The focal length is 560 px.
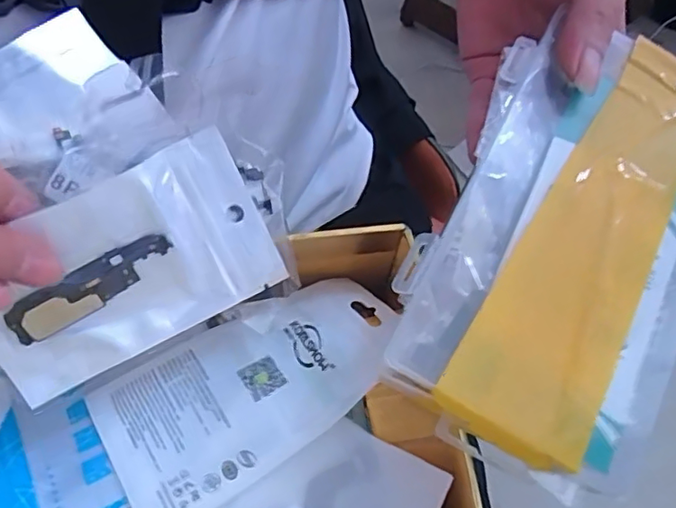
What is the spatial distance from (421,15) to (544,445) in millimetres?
1276

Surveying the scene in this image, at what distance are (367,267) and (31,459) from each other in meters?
0.186

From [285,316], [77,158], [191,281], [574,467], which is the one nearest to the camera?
[574,467]

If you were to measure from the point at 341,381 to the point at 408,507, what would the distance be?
6.1 centimetres

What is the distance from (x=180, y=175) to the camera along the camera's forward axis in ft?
0.791

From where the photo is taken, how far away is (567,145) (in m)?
0.245

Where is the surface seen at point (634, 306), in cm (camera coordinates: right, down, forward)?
(11.9, 2.1, 22.4)

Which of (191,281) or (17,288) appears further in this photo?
(191,281)

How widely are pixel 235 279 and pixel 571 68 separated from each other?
0.576 feet

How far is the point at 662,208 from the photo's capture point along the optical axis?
0.797ft

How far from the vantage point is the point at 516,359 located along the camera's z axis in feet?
0.679

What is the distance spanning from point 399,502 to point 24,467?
165 millimetres

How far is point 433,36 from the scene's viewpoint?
130.5 cm

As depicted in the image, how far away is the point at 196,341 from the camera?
0.931ft

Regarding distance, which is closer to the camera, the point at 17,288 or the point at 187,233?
the point at 17,288

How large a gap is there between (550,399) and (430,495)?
0.072 meters

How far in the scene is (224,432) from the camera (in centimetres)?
25.7

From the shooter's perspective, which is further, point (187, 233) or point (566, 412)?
point (187, 233)

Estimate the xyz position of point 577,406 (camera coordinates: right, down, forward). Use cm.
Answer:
(9.0, 5.7, 20.9)

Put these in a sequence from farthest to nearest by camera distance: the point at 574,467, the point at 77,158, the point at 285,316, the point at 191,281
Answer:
the point at 285,316
the point at 191,281
the point at 77,158
the point at 574,467

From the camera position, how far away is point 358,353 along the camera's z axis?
0.265 m

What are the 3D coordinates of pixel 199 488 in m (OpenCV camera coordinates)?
(-0.060, 0.101, 0.242)

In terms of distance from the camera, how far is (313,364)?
10.58 inches
